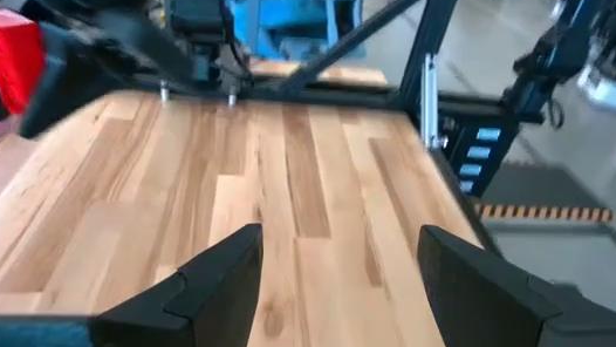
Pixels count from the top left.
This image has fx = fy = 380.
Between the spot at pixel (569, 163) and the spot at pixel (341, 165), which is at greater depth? The spot at pixel (569, 163)
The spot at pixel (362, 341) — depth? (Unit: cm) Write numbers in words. Thirty-three centimetres
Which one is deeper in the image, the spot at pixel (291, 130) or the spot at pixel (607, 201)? The spot at pixel (607, 201)
